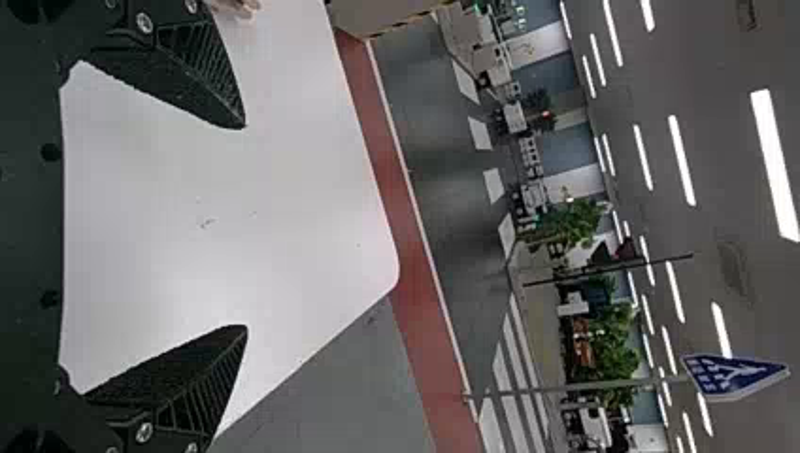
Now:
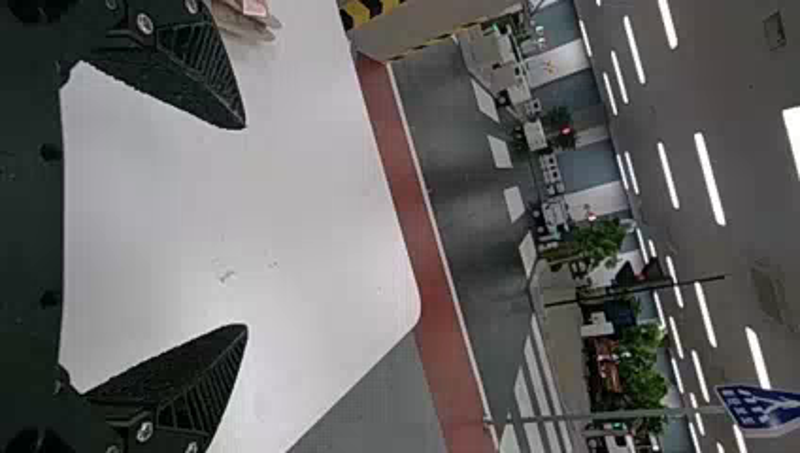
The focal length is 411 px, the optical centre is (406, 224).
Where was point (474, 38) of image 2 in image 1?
[454, 17]
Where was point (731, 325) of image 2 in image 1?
[698, 301]
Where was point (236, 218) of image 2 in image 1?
[217, 166]
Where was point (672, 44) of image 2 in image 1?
[649, 27]
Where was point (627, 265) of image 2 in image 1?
[602, 245]
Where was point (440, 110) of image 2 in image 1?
[420, 90]
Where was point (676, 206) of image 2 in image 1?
[650, 188]
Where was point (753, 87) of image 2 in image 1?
[724, 70]
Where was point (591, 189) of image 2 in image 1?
[568, 172]
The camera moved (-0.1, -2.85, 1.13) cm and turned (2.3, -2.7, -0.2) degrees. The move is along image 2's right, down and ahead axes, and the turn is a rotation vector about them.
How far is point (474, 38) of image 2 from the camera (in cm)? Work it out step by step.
In image 1: (454, 17)
Lens distortion: small
With the camera's turn undone = (454, 17) rotated by (-2.3, 2.7, 0.2) degrees = (473, 36)
Disparity in y = 36 - 38 = -2 px, too small to triangulate
Depth ≈ 658.8 cm
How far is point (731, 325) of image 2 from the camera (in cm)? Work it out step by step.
In image 1: (698, 301)
Lens distortion: small
With the camera's turn undone = (698, 301) rotated by (-2.3, 2.7, 0.2) degrees = (731, 322)
Disparity in y = 322 - 325 = -3 px, too small to triangulate
Depth ≈ 628.3 cm
